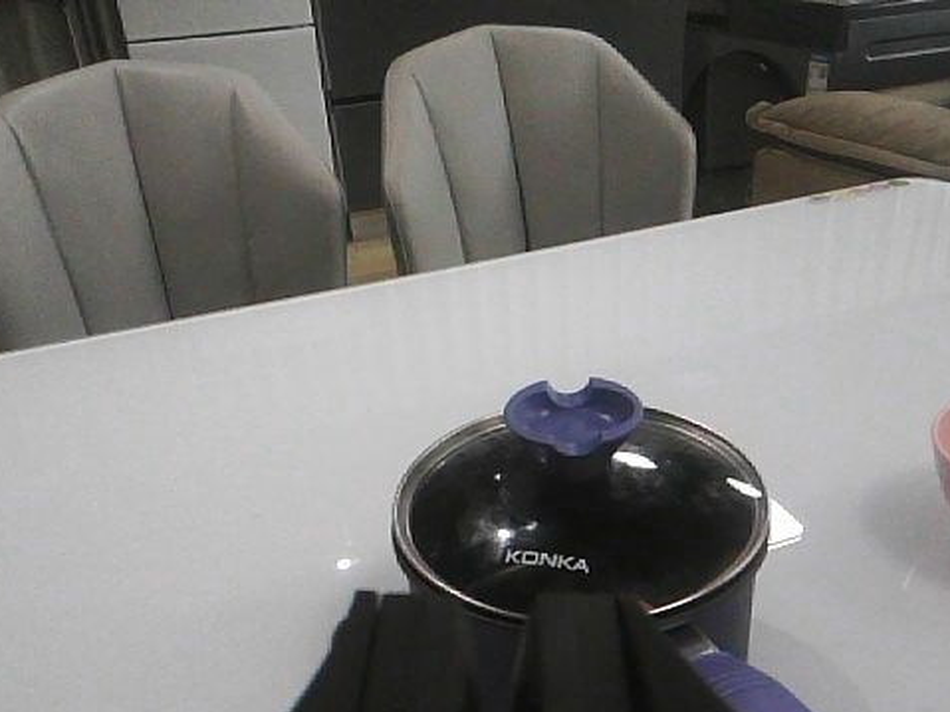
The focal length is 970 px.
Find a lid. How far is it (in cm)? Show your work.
Pixel: (584, 490)
Opposite edges: (396, 506), (764, 491)
Span in pixels = sqrt((764 - 396)^2 + (506 - 491)^2) = 368 px
Actual span: about 17.1 cm
Distance from the camera = focal length * actual span / span in pixels = 970 * 17.1 / 368 = 45.1 cm
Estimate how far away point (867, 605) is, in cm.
50.8
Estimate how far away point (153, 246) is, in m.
1.36
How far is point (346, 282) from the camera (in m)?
1.36
